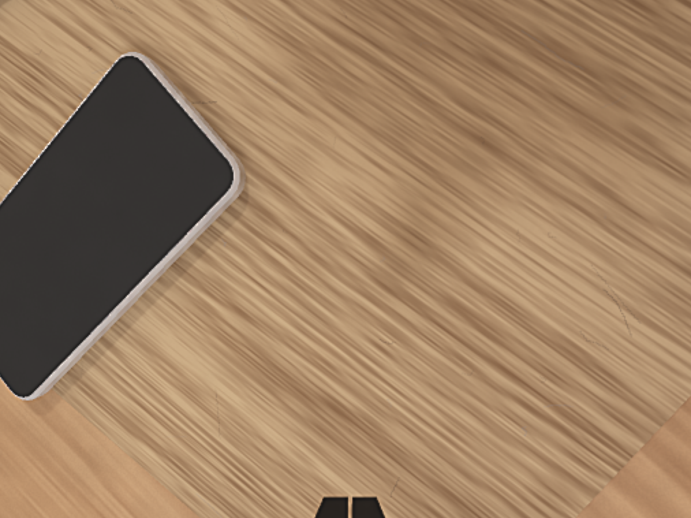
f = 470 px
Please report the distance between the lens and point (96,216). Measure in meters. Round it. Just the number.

0.20

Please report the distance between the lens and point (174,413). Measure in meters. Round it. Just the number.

0.21

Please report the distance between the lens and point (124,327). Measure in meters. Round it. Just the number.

0.21

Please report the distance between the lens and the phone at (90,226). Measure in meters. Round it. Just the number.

0.20

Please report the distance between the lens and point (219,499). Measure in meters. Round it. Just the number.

0.20

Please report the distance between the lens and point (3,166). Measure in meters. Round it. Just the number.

0.22

